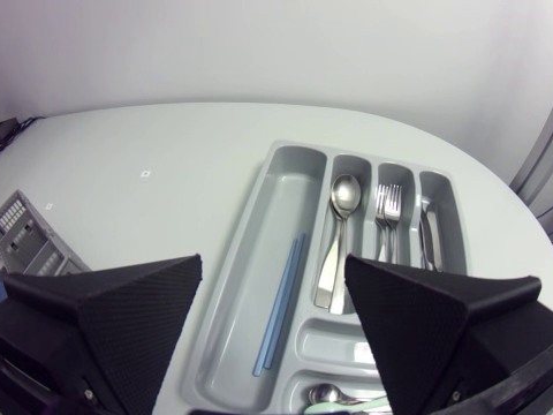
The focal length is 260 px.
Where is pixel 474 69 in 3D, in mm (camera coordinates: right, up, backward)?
(470, 318, -422)

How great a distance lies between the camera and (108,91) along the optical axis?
1.968ft

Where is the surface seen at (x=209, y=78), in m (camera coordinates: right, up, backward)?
(-0.163, 0.309, -0.564)

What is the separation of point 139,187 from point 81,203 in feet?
0.425

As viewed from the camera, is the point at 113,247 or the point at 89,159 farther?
the point at 89,159

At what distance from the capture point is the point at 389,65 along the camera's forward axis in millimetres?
478

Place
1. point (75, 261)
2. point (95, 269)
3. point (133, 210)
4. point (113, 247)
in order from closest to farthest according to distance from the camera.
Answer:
1. point (75, 261)
2. point (95, 269)
3. point (113, 247)
4. point (133, 210)

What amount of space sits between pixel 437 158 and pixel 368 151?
153mm

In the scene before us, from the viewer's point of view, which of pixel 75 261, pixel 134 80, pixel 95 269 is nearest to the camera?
pixel 75 261

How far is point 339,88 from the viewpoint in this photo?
54.6 cm

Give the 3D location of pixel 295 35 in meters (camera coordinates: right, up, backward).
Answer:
(0.040, 0.360, -0.463)

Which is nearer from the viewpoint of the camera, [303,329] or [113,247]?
[303,329]

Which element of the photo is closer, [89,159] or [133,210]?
[133,210]

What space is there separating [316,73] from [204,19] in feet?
0.922

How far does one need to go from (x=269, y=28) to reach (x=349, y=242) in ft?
1.486

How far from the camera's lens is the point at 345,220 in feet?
1.154

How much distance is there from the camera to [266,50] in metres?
0.497

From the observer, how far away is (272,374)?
227 mm

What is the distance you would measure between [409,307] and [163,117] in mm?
630

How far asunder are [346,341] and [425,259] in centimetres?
15.4

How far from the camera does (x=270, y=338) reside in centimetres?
25.2

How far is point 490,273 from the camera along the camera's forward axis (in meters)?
0.285

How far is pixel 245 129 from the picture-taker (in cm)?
50.6
